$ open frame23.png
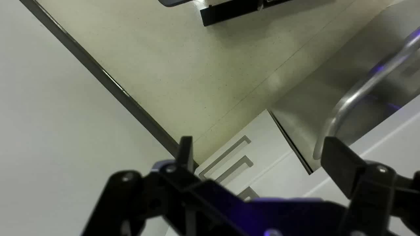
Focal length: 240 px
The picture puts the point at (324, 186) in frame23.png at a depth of 0.362m.
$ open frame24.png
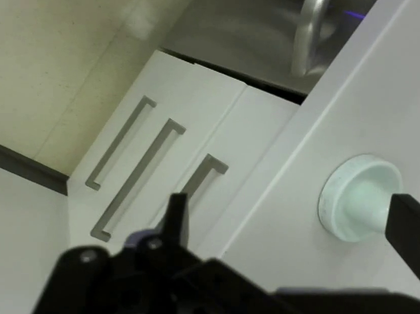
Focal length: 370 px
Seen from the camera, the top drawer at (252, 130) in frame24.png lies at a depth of 0.492m.
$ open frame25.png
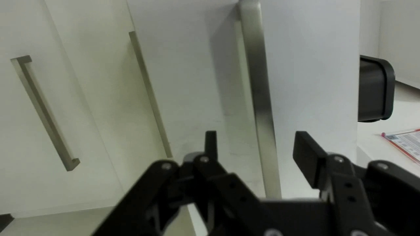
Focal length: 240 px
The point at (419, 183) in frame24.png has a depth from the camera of 0.468m.
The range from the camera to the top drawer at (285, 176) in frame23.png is 0.490m.
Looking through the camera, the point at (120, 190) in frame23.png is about 0.098m away.
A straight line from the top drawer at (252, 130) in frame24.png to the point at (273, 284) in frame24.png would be 0.197m long.
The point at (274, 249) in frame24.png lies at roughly 0.409m from the camera.
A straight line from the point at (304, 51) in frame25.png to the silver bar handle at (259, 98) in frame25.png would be 0.049m long.
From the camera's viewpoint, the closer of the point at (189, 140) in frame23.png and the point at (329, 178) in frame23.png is the point at (189, 140) in frame23.png.
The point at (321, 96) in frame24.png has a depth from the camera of 0.387m.
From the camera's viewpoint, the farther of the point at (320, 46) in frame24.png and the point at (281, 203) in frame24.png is the point at (320, 46) in frame24.png.
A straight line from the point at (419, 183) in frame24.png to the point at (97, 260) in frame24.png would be 0.470m long.
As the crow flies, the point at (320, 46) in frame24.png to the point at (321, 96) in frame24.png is 0.098m.
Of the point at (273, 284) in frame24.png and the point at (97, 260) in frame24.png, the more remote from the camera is the point at (273, 284) in frame24.png.
